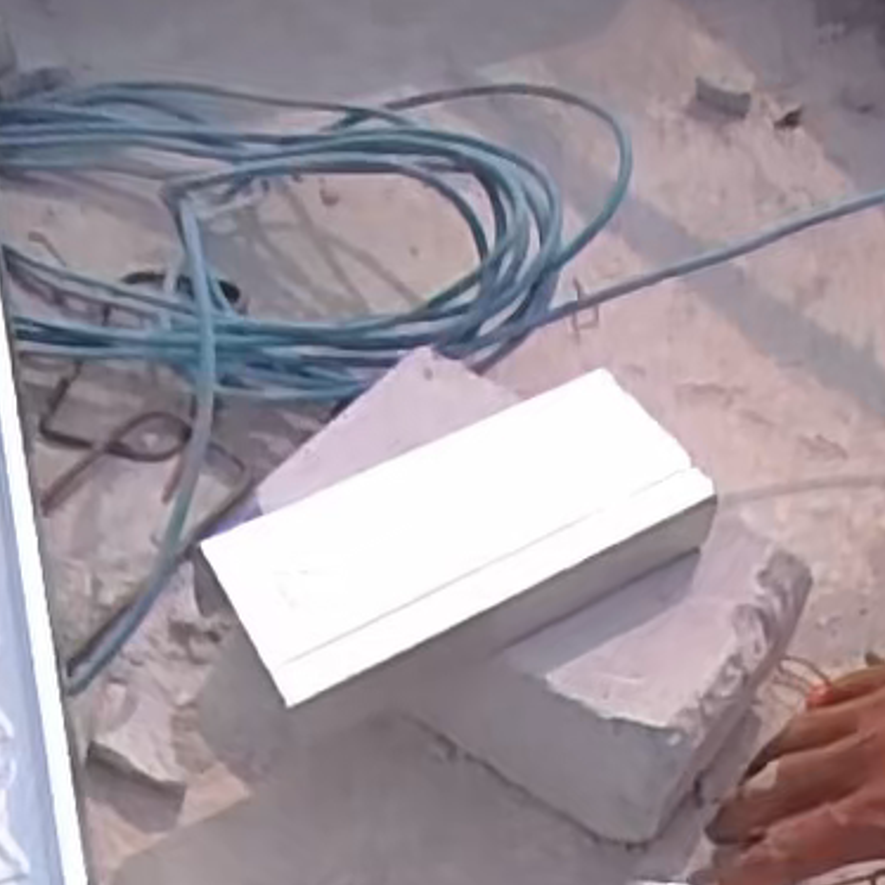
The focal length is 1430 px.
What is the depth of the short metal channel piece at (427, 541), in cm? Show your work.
Edges: (247, 638), (684, 449)
True size ≈ 17.2 cm
Apparent size = √((684 - 247)² + (638 - 449)²) = 476 px
Distance = focal length · true size / apparent size = 1430 · 17.2 / 476 = 51.7 cm
